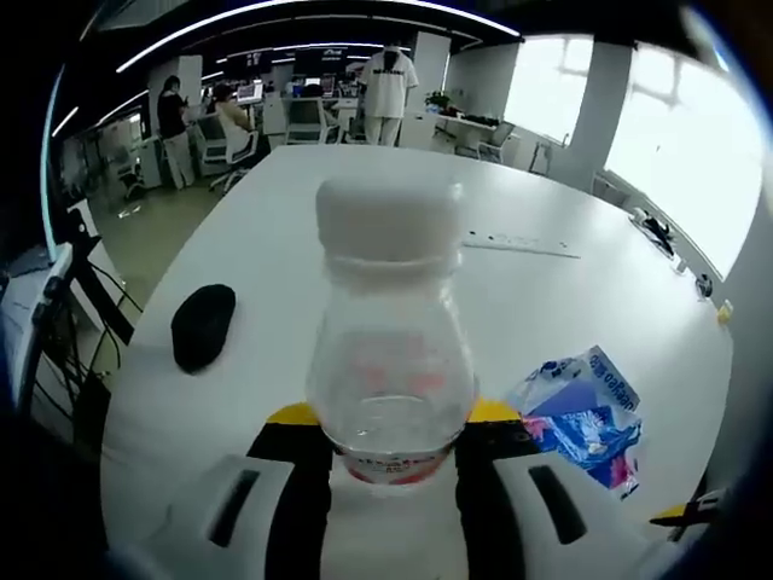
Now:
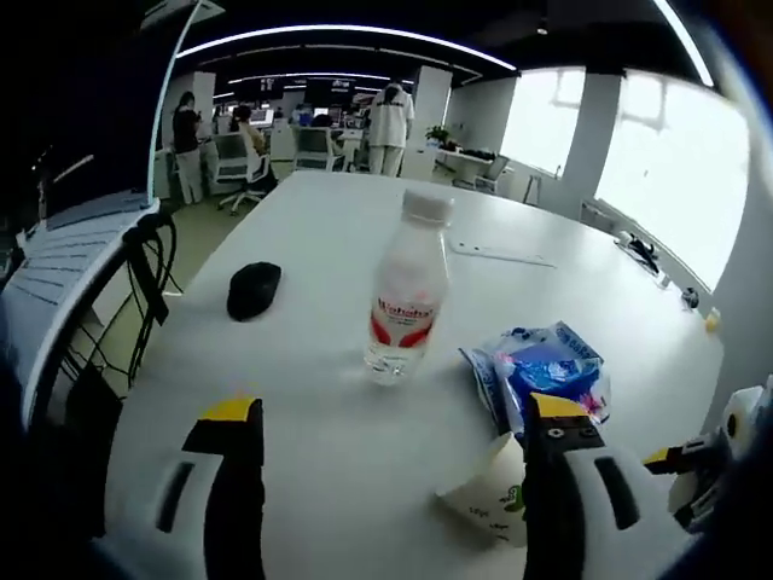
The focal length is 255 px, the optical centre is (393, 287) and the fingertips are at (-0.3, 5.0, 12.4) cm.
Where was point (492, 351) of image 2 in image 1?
[518, 402]
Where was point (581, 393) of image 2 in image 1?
[614, 457]
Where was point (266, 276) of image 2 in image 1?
[214, 309]
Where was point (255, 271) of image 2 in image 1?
[199, 304]
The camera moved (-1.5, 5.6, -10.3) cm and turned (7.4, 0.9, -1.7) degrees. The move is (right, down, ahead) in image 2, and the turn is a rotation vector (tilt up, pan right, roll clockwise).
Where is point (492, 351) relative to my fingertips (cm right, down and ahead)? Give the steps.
Match in image 1: (518, 402)
Lens distortion: too large to triangulate
Depth ≈ 27.6 cm
Right of the camera ≈ 11.5 cm
Down from the camera ≈ 7.4 cm
From the fingertips = (right, down, depth) - fingertips = (11.5, 7.4, 27.6) - (-0.3, 5.0, 12.4) = (11.8, 2.4, 15.2) cm
Between the fingers? no
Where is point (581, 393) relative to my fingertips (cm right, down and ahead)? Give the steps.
Match in image 1: (614, 457)
Lens distortion: too large to triangulate
Depth ≈ 20.0 cm
Right of the camera ≈ 20.1 cm
Down from the camera ≈ 11.3 cm
From the fingertips = (right, down, depth) - fingertips = (20.1, 11.3, 20.0) - (-0.3, 5.0, 12.4) = (20.4, 6.3, 7.6) cm
Between the fingers? no
